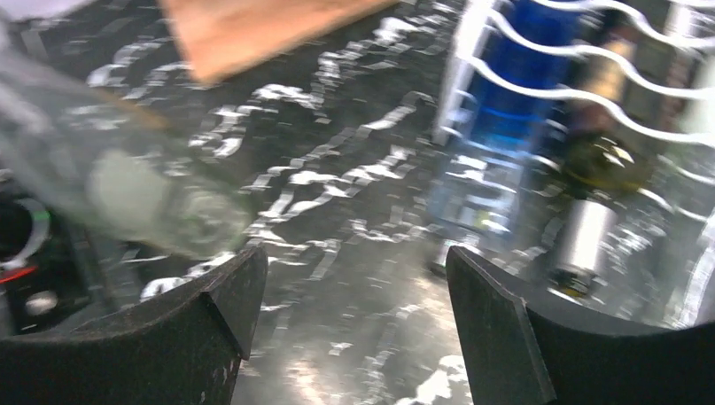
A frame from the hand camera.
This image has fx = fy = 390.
Question: distance from camera to pixel x=495, y=116? I need it in cm. Leave out the unit.
Answer: 35.1

Question: Give the depth of pixel x=586, y=136 relative to the camera. I need it in cm. Leave out the unit.
Answer: 29.8

Question: Tell me the distance between pixel x=507, y=162 and pixel x=504, y=216. I need it in cm. Leave out the unit.
Answer: 4.9

Question: What depth would a depth sensor at the camera report for pixel x=69, y=322? I need it in cm. Leave out the unit.
Answer: 35.2

Question: Check: pixel x=569, y=167 nearer than 10 cm to camera?
Answer: No

Question: Is pixel x=78, y=26 farther from the camera than pixel x=504, y=216, or is it the other way around?
Answer: pixel x=78, y=26

Question: Pixel x=507, y=162 — depth? I need it in cm. Leave out the unit.
Answer: 34.7

